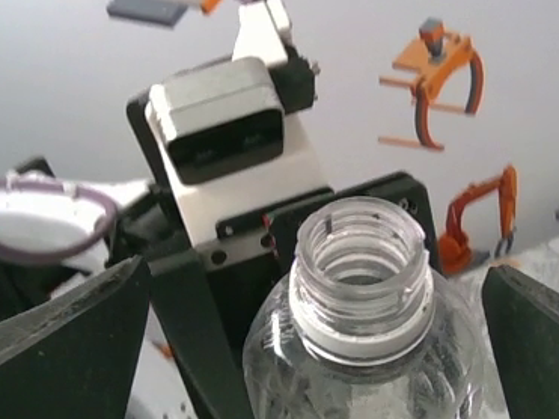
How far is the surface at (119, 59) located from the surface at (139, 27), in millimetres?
I'd say 45 millimetres.

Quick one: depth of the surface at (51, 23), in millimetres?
About 693 millimetres from the camera.

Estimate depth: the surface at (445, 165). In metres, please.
Estimated at 0.854 metres.

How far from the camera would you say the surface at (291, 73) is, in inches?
Roughly 8.0 inches.

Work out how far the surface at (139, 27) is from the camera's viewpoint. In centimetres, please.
I'd say 70.8 centimetres.

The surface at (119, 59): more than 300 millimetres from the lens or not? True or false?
true

